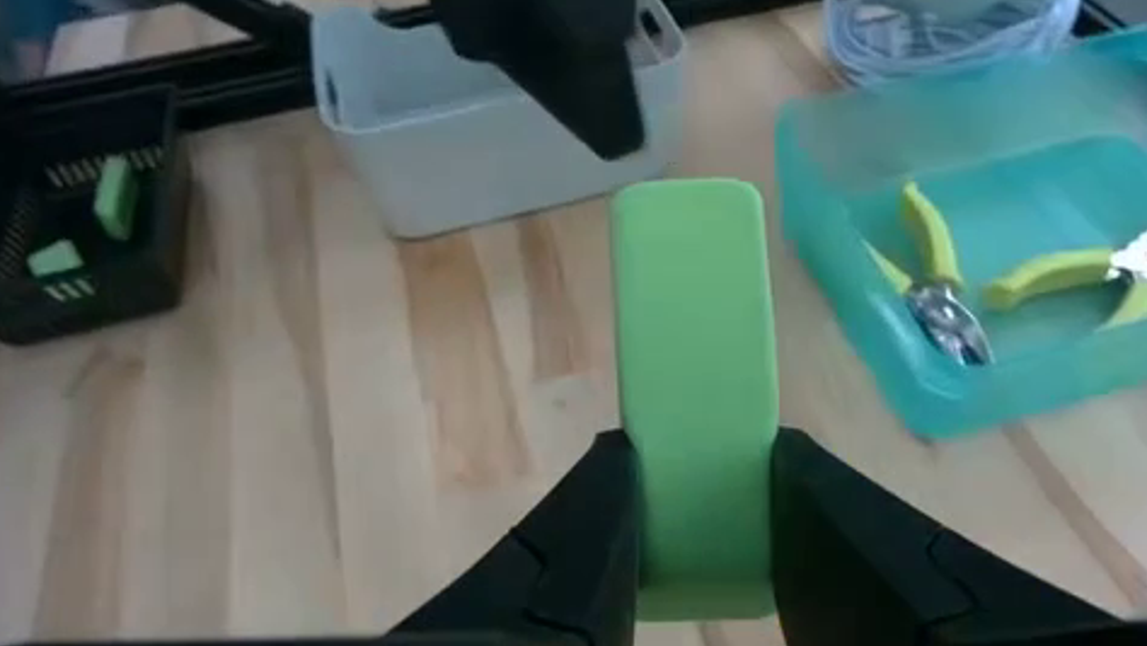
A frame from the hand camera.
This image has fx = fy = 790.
Let's figure out how wide the green block at pixel (688,235) is. Answer: Approximately 0.8 inches.
how long is the green block at pixel (688,235) actually, not in the image Answer: Approximately 2.3 inches.
Is the green block at pixel (688,235) nearer to the camera than the teal tray at pixel (1070,148), or the other way round? Answer: The green block.
What is the distance between the green block at pixel (688,235) and the teal tray at pixel (1070,148), measured point to point? Answer: Approximately 18.2 inches.
